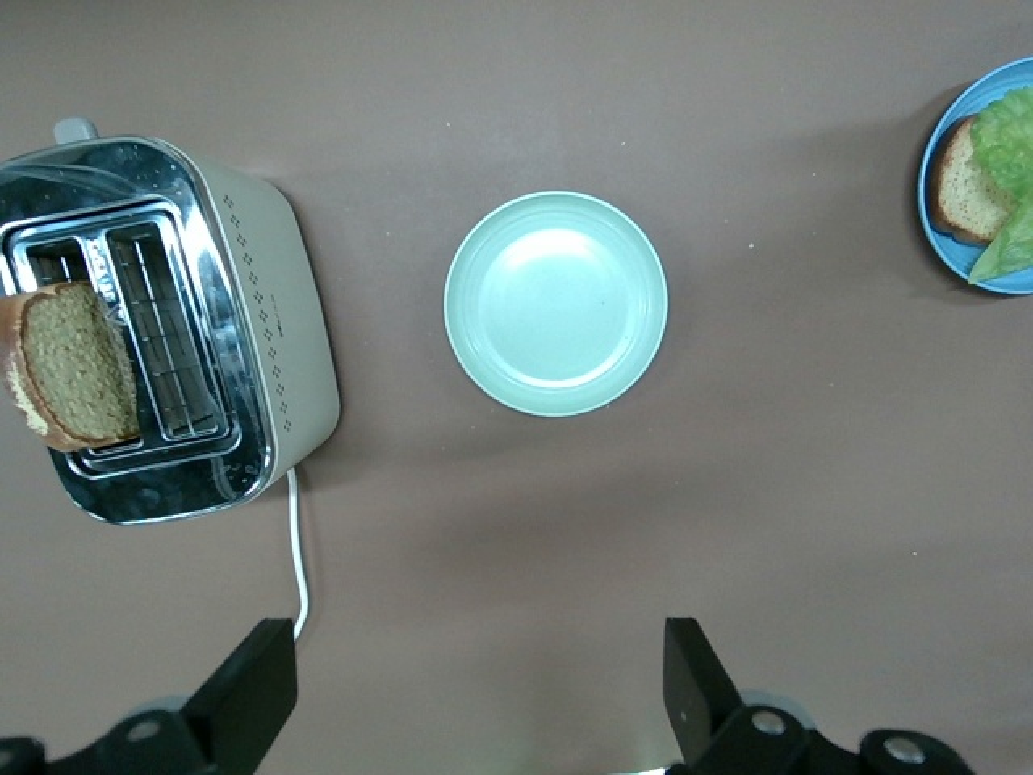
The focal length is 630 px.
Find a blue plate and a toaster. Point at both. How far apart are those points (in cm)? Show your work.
Blue plate: at (554, 289), depth ≈ 57.1 cm
Toaster: at (188, 246), depth ≈ 39.3 cm
Gap across the image ≈ 24.1 cm
Depth gap = 57.1 - 39.3 = 17.8 cm
Total distance = sqrt(gap across the image^2 + depth gap^2) = sqrt(24.1^2 + 17.8^2) = 30.0 cm
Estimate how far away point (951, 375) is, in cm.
59.1
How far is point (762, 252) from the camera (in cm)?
57.2
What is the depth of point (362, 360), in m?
0.588
